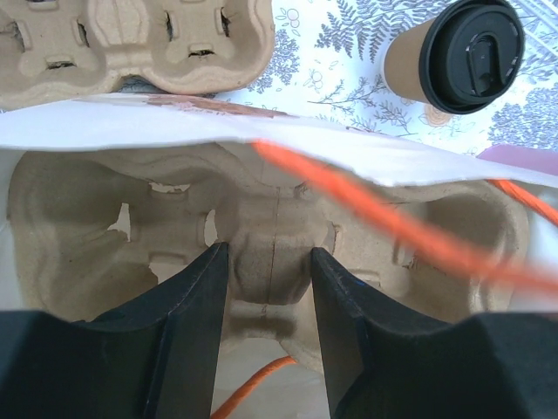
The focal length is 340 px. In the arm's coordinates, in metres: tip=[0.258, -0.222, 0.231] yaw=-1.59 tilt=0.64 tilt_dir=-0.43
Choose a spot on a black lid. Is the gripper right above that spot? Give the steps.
Black lid: at (472, 52)
Spot straight below the gripper: (269, 254)
Gap right in the image: about 0.193 m
Gap up in the image: about 0.103 m
Image right, in the arm's axes = (cos(yaw), sin(yaw)) = (cos(-1.59), sin(-1.59)) = (-0.019, -1.000)
Image up, in the arm's axes = (-sin(yaw), cos(yaw)) = (1.000, -0.019)
Move = gap right * image right + gap up * image up = 0.193 * (-0.019, -1.000) + 0.103 * (1.000, -0.019) = (0.099, -0.195) m
New position = tip + move = (0.258, -0.222) + (0.099, -0.195) = (0.357, -0.417) m
Distance to move = sqrt(0.099^2 + (-0.195)^2) = 0.219 m
Lined up (within 0.02 m)? 0.219 >= 0.02, so no
